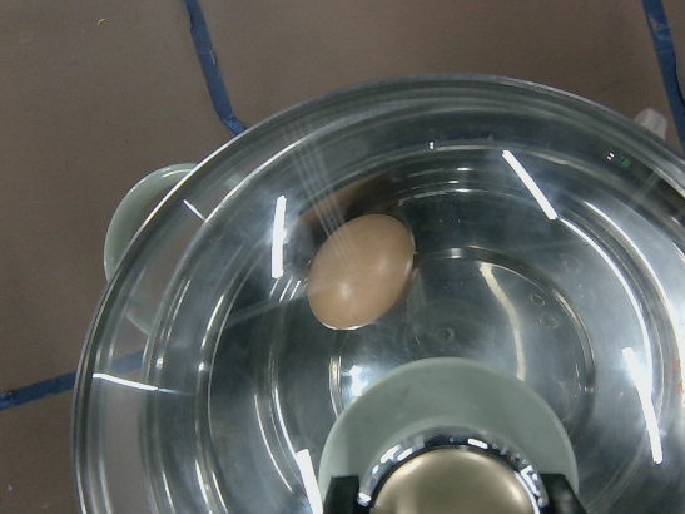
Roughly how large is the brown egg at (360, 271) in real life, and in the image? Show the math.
Actual size ≈ 5.9 cm
Edges: (316, 316), (405, 227)
Size in the image = √((405 − 316)² + (316 − 227)²) = 126 px
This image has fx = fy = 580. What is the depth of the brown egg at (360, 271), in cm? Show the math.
Distance = focal length × actual size / size in the image = 580 × 5.9 / 126 = 27.2 cm
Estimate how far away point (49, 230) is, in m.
0.35
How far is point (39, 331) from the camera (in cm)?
35.3
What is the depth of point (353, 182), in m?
0.22
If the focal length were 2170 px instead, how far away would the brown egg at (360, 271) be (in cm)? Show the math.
Distance = focal length × actual size / size in the image = 2170 × 5.9 / 126 = 101.6 cm
